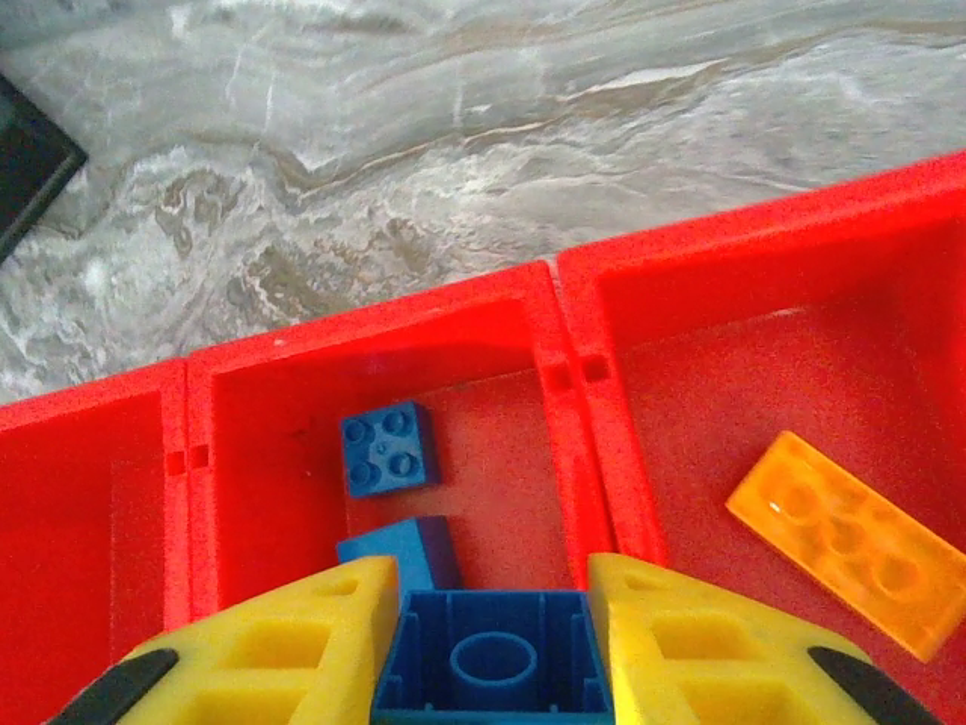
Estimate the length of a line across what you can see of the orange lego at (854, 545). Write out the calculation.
Physical span ≈ 3.1 cm
Opposite edges: (826, 585), (888, 501)
Span in the image = √((888 - 826)² + (585 - 501)²) = 104 px
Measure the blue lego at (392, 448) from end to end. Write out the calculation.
Physical span ≈ 3.4 cm
Opposite edges: (344, 457), (431, 441)
Span in the image = √((431 - 344)² + (457 - 441)²) = 88 px
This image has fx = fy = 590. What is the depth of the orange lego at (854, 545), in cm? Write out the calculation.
Distance = focal length · physical span / span in the image = 590 · 3.1 / 104 = 17.6 cm
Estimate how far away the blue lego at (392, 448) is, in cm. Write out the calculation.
Distance = focal length · physical span / span in the image = 590 · 3.4 / 88 = 22.8 cm
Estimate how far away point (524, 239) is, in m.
0.253
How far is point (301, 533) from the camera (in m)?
0.209
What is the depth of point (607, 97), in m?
0.257
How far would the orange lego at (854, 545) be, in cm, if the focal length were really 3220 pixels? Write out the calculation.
Distance = focal length · physical span / span in the image = 3220 · 3.1 / 104 = 96.0 cm
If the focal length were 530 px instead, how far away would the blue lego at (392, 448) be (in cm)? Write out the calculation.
Distance = focal length · physical span / span in the image = 530 · 3.4 / 88 = 20.5 cm
